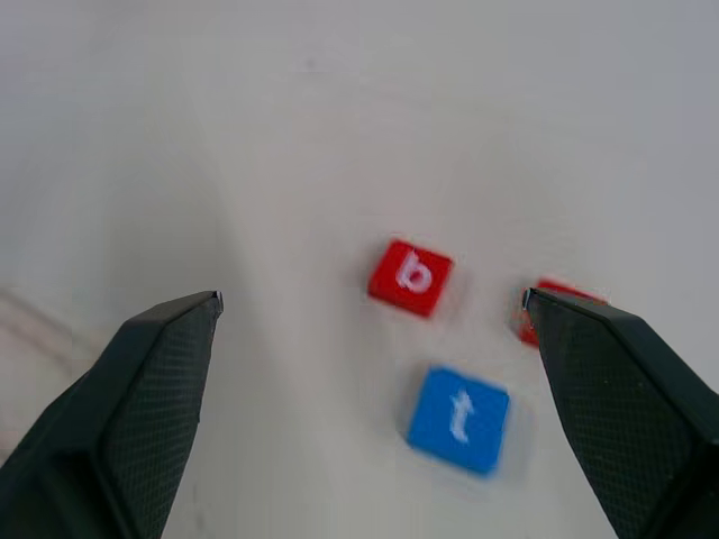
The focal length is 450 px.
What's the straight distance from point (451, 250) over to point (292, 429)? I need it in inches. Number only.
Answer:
4
